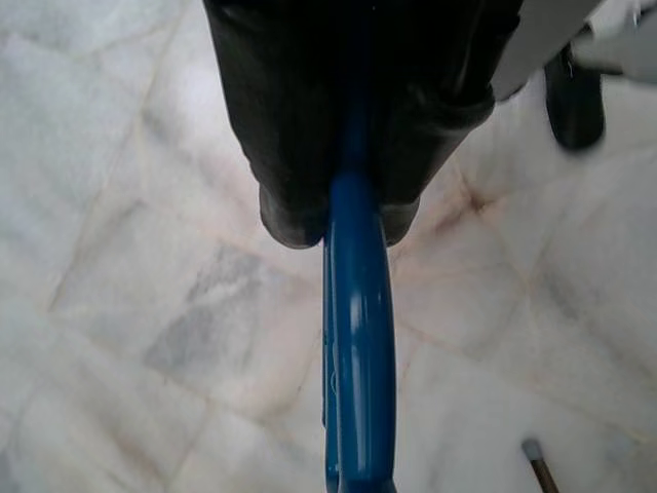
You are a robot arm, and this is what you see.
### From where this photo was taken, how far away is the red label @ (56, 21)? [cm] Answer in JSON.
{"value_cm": null}

### What is the distance between the camera and the surface at (554, 202)? [cm] Answer in JSON.
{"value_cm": 61.6}

